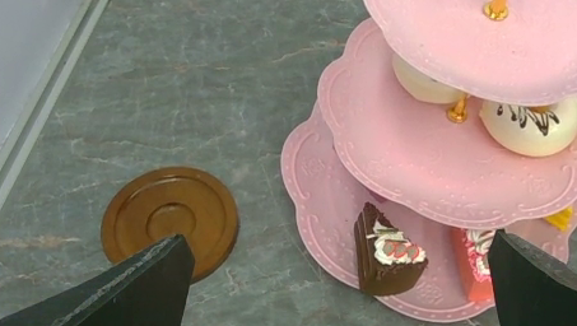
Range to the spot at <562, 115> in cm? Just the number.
36
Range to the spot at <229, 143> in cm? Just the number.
52
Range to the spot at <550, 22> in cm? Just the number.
31
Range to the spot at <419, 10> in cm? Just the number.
31
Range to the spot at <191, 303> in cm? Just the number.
43
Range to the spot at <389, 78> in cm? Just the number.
42
